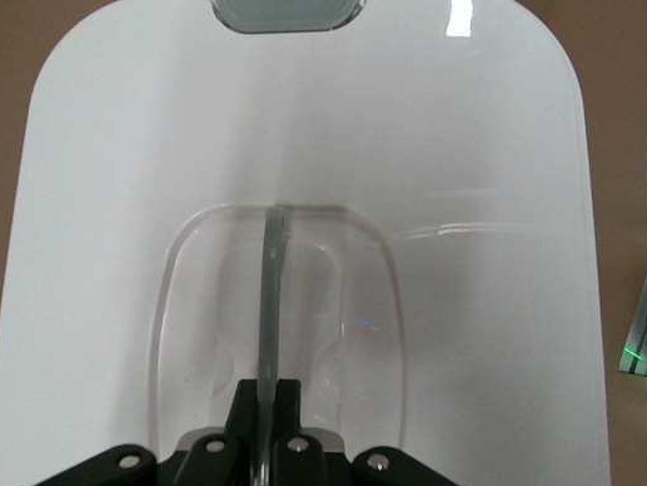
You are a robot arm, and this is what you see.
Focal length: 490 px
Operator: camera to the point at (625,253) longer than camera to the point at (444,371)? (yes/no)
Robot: yes
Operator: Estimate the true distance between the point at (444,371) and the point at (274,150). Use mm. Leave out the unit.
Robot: 104
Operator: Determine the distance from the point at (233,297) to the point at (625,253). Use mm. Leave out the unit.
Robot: 417
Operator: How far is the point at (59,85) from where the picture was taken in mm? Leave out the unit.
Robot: 182
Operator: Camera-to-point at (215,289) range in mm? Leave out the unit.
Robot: 188
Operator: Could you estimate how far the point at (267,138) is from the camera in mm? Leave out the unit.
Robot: 189
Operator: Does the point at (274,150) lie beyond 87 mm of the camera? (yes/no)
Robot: yes
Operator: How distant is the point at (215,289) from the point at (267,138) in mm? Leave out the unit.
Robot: 63
